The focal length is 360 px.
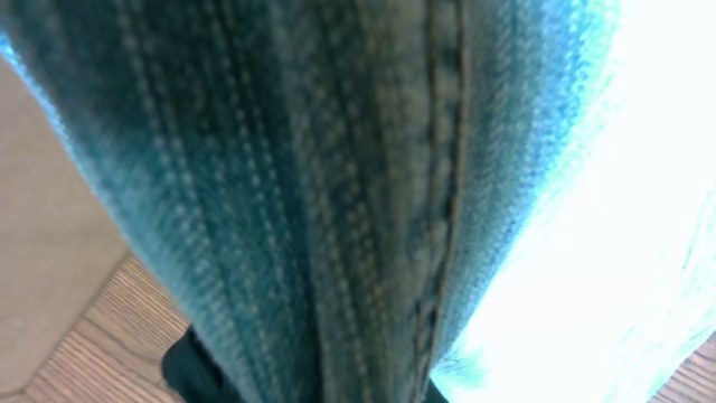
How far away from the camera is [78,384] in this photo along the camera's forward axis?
0.324 m

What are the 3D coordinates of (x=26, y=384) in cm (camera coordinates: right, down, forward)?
(-30.0, 16.4, 32.5)

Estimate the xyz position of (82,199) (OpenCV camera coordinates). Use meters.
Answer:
(-0.213, -0.002, 0.276)

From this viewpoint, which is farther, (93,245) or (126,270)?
(126,270)

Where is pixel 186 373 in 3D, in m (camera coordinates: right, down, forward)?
(-0.095, 0.094, 0.199)

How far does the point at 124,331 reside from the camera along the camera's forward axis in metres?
0.333

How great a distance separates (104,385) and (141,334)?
0.052 m

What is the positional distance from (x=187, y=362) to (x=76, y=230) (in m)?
0.169

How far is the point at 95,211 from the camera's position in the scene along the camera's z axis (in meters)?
0.293

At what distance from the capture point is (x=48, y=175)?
0.796ft

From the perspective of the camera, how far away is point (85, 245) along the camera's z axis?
304 mm

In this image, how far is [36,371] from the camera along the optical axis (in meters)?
0.327

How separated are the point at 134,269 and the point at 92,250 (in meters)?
0.044

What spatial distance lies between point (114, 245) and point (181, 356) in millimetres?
189

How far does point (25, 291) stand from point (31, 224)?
0.064 meters

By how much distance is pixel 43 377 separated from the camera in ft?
1.070

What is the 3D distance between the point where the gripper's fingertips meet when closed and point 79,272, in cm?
32.7

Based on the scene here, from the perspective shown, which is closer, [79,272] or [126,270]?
[79,272]

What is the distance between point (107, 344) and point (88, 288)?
5.4 centimetres

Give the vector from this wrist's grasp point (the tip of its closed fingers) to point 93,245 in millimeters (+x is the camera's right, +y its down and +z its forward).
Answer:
(-229, 4, 216)

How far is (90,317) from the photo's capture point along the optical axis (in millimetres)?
338

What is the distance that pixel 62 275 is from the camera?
298 millimetres
